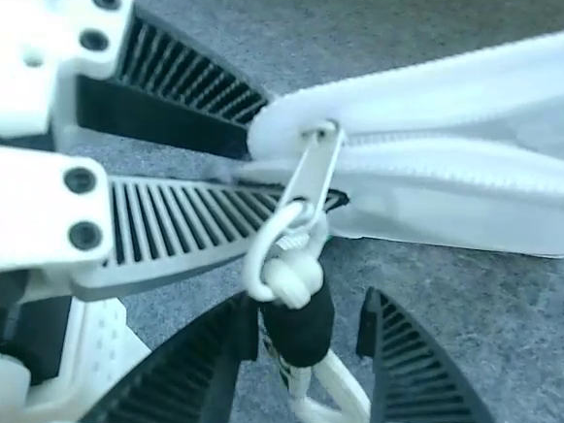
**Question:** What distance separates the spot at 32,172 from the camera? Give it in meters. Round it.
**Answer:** 0.08 meters.

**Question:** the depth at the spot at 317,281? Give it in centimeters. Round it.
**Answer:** 10 centimeters.

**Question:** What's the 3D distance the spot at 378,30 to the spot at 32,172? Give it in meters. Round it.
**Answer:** 0.43 meters.

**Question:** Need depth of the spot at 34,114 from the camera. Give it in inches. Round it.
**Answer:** 3 inches.

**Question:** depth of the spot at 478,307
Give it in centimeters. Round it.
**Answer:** 24 centimeters.

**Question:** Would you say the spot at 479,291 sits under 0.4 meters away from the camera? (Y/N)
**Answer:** Y.

